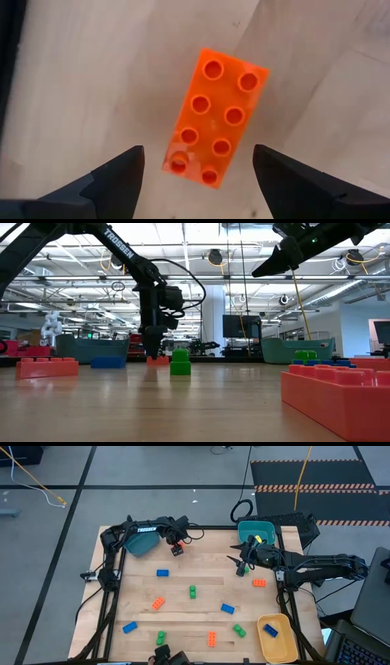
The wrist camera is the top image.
Before approaching the orange block located at (217, 119), the arm must first move 0.6 cm to the right and 2.4 cm up.
